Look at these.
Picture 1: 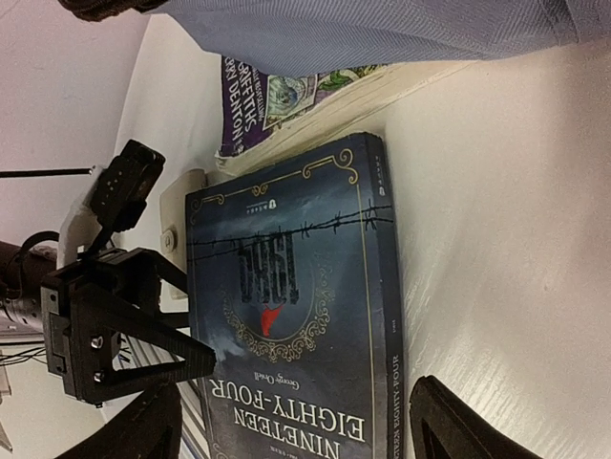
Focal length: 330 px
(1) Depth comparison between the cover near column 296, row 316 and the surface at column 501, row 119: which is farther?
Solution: The cover near column 296, row 316 is further.
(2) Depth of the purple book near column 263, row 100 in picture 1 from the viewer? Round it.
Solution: About 0.18 m.
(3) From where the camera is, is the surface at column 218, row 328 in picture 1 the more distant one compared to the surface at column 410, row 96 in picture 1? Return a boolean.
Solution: true
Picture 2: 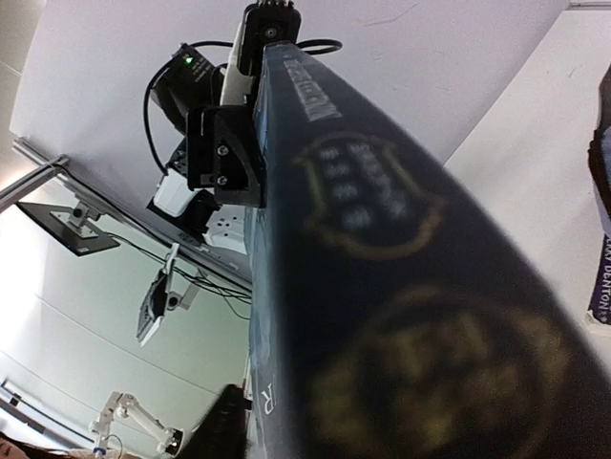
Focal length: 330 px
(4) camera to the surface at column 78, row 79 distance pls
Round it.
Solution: That's 0.57 m.
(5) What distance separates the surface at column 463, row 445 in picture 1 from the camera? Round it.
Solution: That's 0.06 m.
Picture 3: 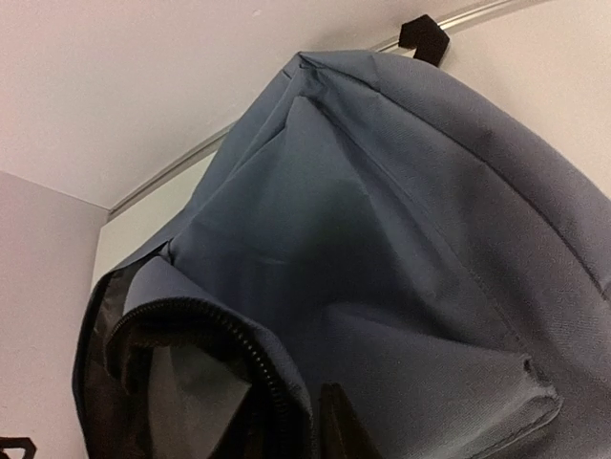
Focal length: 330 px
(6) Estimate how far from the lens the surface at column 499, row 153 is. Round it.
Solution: It's about 0.18 m away.
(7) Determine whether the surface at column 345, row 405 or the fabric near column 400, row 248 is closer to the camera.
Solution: That would be the surface at column 345, row 405.
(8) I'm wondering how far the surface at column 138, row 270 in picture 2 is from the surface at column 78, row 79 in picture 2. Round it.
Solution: Close to 0.84 m.
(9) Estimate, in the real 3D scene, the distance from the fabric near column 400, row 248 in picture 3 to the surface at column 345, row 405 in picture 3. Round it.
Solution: Close to 0.15 m.
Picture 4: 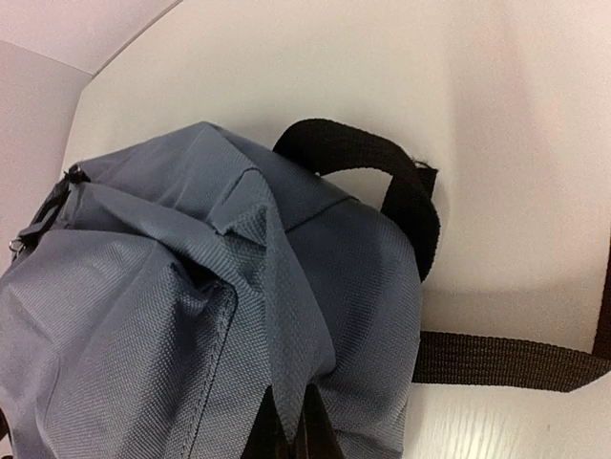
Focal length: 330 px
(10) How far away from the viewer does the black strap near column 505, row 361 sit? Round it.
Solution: About 0.11 m.
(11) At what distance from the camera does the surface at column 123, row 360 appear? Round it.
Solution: Its depth is about 0.10 m.
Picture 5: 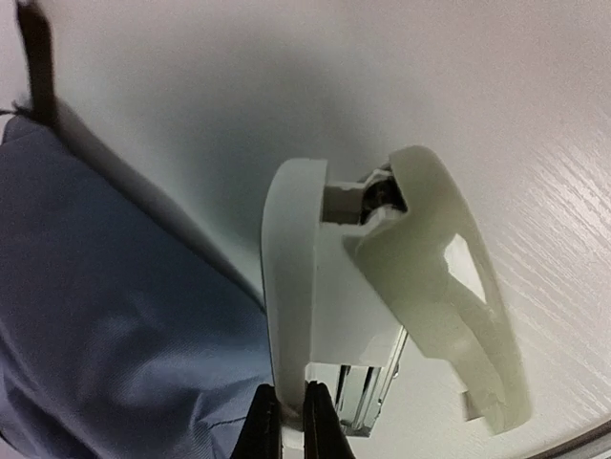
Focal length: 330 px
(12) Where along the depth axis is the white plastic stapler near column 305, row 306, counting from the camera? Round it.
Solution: Roughly 0.06 m.
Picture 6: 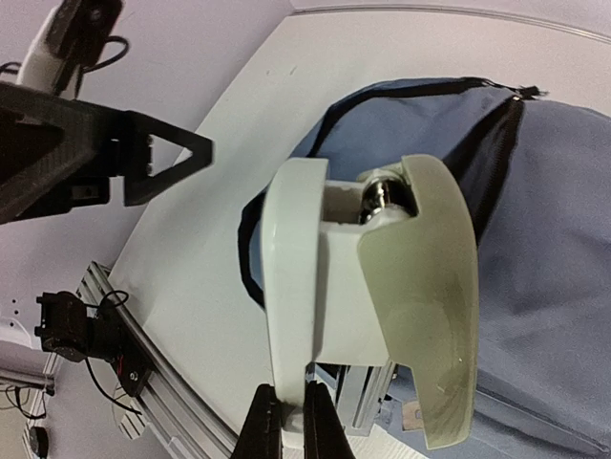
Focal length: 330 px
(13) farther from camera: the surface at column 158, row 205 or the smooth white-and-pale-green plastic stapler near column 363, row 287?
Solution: Farther: the surface at column 158, row 205
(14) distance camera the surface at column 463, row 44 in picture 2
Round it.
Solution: 0.53 m or so.
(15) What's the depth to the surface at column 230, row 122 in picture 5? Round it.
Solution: About 0.13 m from the camera.
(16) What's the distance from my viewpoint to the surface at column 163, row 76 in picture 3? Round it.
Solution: Looks like 0.34 m.
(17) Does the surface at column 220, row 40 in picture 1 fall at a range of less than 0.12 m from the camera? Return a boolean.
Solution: false
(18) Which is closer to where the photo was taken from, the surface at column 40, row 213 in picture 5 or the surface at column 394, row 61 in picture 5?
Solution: Pretty sure it's the surface at column 394, row 61 in picture 5.
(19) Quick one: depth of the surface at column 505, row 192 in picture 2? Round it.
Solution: I'd estimate 0.44 m.
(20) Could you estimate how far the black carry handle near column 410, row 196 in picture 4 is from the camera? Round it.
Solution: Estimated at 0.14 m.
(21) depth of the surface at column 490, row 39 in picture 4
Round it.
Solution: I'd say 0.13 m.
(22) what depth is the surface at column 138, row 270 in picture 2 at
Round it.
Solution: I'd say 1.23 m.
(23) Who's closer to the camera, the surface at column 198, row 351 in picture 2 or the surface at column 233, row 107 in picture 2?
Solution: The nearer one is the surface at column 233, row 107 in picture 2.
